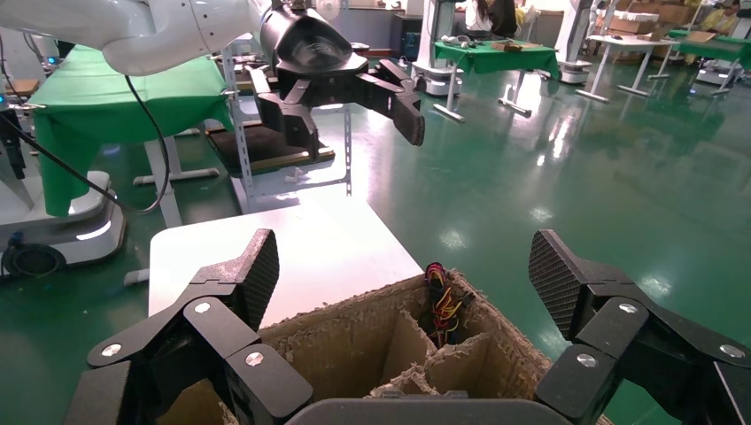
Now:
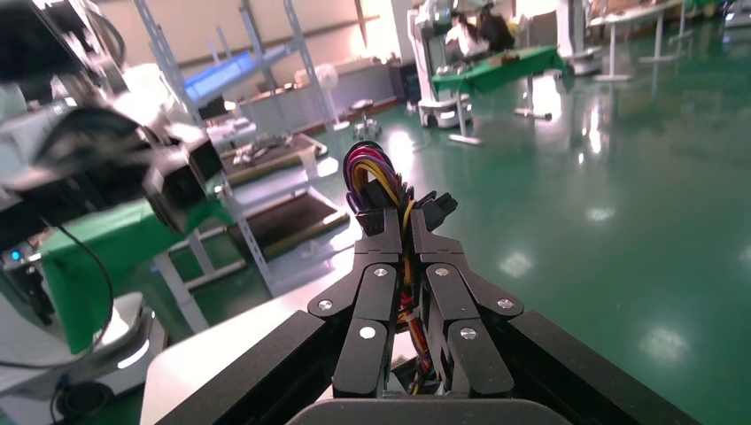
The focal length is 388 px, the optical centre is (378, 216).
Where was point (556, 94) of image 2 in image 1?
[539, 94]
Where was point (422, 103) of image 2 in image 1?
[418, 63]
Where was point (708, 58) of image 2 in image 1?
[672, 103]
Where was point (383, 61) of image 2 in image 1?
[387, 7]
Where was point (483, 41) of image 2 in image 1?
[488, 19]
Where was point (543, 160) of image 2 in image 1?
[510, 152]
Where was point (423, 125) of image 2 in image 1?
[412, 86]
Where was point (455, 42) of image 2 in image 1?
[462, 11]
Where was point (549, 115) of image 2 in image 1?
[529, 112]
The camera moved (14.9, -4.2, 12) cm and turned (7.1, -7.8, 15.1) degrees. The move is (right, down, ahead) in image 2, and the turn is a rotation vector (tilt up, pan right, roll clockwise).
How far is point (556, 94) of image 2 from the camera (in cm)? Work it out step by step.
Same point in image 1: (539, 94)
Lens distortion: small
Corrected for the turn = (539, 94) rotated by (-7.1, 7.8, -15.1) degrees = (564, 94)
Shift in x = 564 - 556 = 8 px, too small to triangulate
Estimated depth ≈ 508.8 cm
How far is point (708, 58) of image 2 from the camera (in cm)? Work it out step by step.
Same point in image 1: (672, 103)
Lens distortion: small
Corrected for the turn = (672, 103) rotated by (-7.1, 7.8, -15.1) degrees = (711, 59)
Shift in x = 711 - 708 = 3 px, too small to triangulate
Estimated depth ≈ 490.4 cm
